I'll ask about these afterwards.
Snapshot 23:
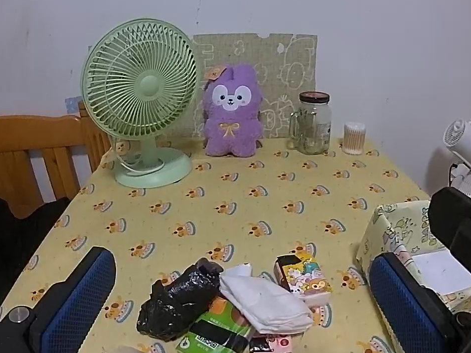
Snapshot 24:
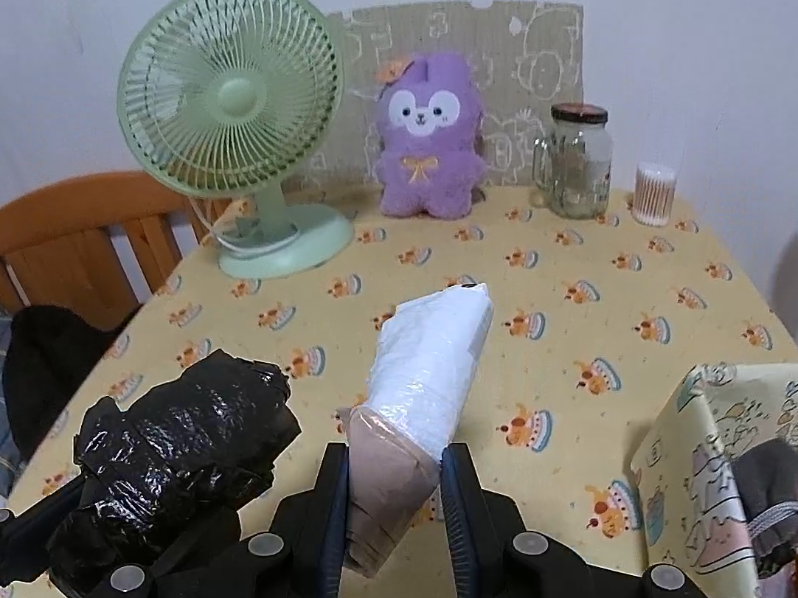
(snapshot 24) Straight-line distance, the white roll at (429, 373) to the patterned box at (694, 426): 13.3 centimetres.
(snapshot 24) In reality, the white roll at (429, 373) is 2.8 centimetres wide.
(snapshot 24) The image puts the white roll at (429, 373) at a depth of 12.8 centimetres.
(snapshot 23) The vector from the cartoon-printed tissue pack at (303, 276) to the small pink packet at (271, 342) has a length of 9.5 centimetres.
